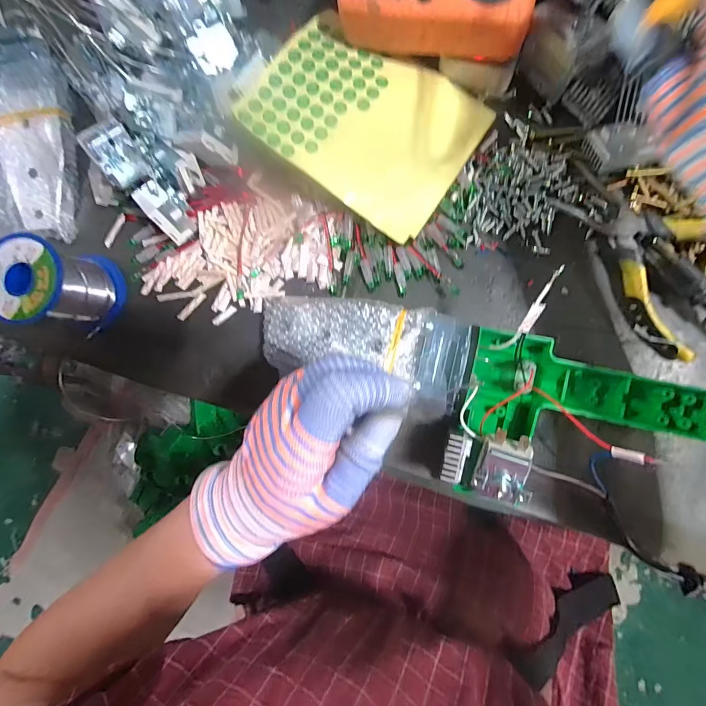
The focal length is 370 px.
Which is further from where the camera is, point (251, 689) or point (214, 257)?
point (214, 257)

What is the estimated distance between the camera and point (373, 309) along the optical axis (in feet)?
0.906

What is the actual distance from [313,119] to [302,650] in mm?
345

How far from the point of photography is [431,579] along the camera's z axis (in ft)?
1.037

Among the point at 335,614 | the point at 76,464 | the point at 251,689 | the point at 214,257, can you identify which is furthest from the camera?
the point at 76,464

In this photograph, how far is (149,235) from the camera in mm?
326

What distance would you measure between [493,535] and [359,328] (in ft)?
0.790

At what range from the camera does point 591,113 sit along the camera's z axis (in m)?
0.264

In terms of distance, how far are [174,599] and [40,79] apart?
42.6 cm

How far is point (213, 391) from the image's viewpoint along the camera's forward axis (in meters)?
0.323

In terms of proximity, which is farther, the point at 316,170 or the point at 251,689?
the point at 316,170

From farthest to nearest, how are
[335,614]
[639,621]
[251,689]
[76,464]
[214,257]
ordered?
1. [76,464]
2. [639,621]
3. [214,257]
4. [335,614]
5. [251,689]

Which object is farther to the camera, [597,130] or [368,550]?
[368,550]

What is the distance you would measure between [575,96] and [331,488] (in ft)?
1.032

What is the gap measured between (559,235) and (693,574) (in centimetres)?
25.8

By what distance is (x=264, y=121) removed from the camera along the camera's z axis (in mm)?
265

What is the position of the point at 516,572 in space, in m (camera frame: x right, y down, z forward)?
(0.146, 0.194, 0.329)

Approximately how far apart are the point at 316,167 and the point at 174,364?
0.672 ft

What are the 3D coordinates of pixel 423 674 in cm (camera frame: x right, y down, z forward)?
(4.2, 18.6, 22.0)

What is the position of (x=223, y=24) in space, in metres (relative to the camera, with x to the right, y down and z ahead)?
(-0.101, -0.259, 0.292)

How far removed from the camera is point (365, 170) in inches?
10.54

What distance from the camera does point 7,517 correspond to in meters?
1.322

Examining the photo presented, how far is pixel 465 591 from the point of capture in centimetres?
31.3
